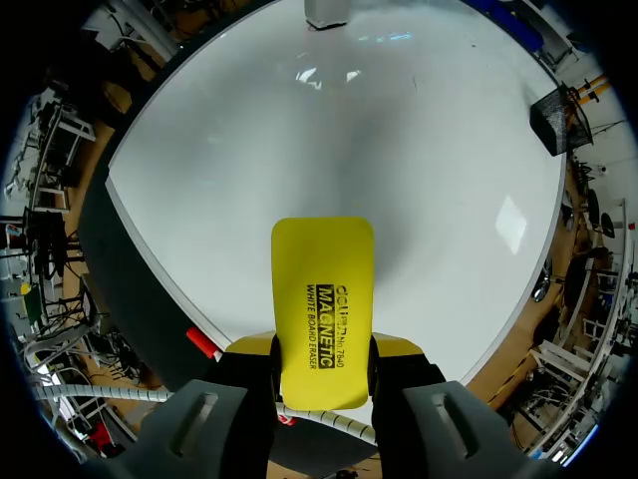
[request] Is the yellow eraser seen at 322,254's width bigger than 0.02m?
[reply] Yep
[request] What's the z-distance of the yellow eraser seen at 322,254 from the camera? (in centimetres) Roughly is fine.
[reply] 9cm
